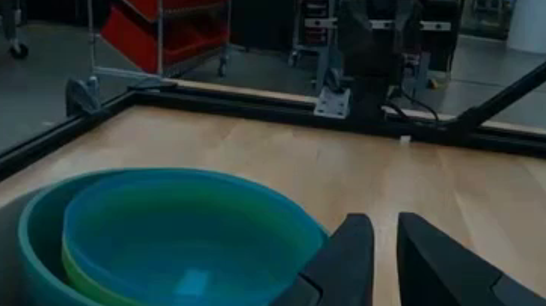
Question: Of the point at 423,198 and the point at 257,244, which has the smaller depth?
Answer: point at 257,244

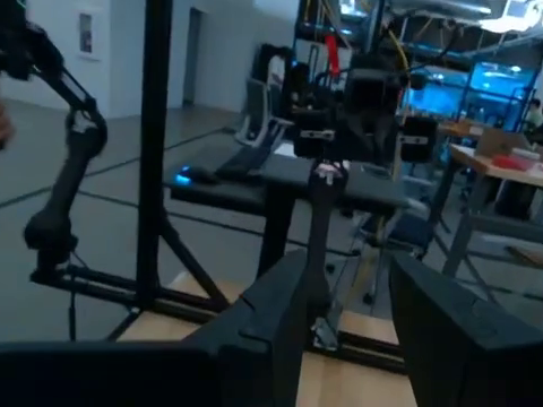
Question: Of the point at 309,138 and the point at 75,32, which has the smaller depth?
Answer: point at 309,138

